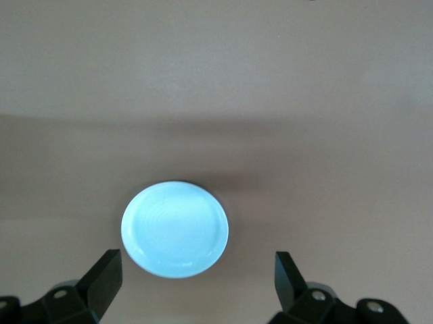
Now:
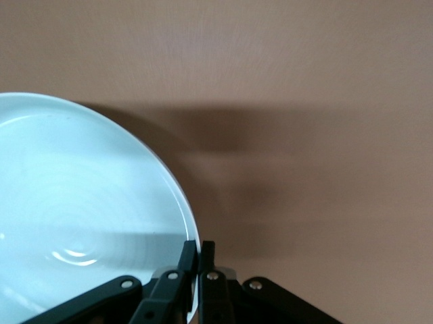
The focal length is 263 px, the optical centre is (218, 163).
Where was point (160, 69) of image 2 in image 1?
[208, 164]
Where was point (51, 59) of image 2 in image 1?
[169, 162]
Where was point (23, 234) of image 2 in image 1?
[153, 227]
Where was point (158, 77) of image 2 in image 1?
[208, 167]
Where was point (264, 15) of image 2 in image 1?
[246, 145]
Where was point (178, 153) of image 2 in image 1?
[215, 194]
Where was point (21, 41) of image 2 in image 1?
[159, 157]
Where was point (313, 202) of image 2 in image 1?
[268, 211]
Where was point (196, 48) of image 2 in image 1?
[221, 157]
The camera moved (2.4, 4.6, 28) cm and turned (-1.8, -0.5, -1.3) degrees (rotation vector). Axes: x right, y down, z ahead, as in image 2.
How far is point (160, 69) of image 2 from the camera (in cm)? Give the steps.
In image 1: (208, 164)
Lens distortion: small
With the camera's turn undone = (208, 164) rotated by (1.8, 0.5, 1.3) degrees = (210, 156)
Shift in y = 156 − 69 = 87 px
Pixels from centre = 156 − 163 = -7 px
Depth = (focal length × move down − pixels from centre × move ahead) ÷ shift = (263 × 4.6 − (-7) × 28) ÷ 87 = (1209.8 − (-196)) ÷ 87 = 1405.8 ÷ 87 = 16.2 cm
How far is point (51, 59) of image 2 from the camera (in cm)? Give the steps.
In image 1: (169, 162)
Lens distortion: small
With the camera's turn undone = (169, 162) rotated by (1.8, 0.5, 1.3) degrees = (171, 153)
Shift in x = 171 − 51 = 120 px
Pixels from centre = 171 − 218 = -47 px
Depth = (focal length × move right − pixels from centre × move ahead) ÷ shift = (263 × 2.4 − (-47) × 28) ÷ 120 = (631.2 − (-1316)) ÷ 120 = 1947.2 ÷ 120 = 16.2 cm
